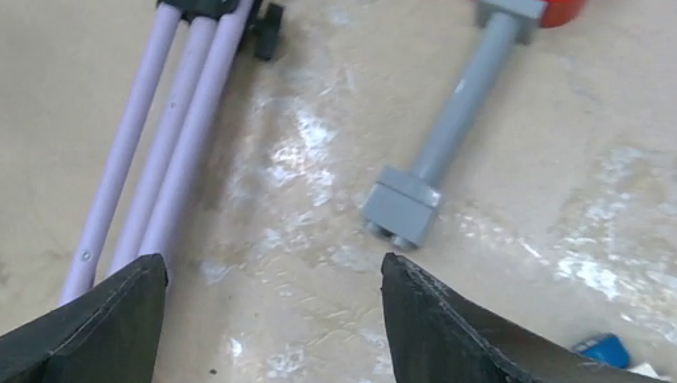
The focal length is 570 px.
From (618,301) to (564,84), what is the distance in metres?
0.113

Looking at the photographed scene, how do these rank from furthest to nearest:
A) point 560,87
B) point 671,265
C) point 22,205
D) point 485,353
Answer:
point 22,205 > point 560,87 > point 671,265 > point 485,353

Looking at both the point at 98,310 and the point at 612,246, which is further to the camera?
the point at 612,246

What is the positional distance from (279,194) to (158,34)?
0.113 metres

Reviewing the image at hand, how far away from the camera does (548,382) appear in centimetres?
7.2

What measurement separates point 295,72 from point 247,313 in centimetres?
14.6

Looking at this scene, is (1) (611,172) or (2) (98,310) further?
(1) (611,172)

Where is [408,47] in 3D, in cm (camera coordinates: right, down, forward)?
(3.9, -8.2, 32.9)

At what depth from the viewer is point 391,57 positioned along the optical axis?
330mm

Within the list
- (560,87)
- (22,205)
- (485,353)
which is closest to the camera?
(485,353)

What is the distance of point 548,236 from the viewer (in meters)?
0.298

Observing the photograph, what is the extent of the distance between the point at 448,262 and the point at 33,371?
25.5cm

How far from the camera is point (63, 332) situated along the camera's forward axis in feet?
0.284

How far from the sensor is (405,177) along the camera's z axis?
285mm

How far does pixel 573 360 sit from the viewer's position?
8.6 centimetres

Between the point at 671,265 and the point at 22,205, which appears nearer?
the point at 671,265

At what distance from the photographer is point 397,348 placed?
0.447ft

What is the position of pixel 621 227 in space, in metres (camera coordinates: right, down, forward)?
(0.137, 0.018, 0.293)

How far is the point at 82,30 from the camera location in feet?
1.244

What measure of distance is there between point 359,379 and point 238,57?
0.204m

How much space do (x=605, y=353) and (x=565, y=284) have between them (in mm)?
40

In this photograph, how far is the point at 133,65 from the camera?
366 mm

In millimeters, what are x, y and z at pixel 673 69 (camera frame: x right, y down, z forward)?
(165, -60, 300)
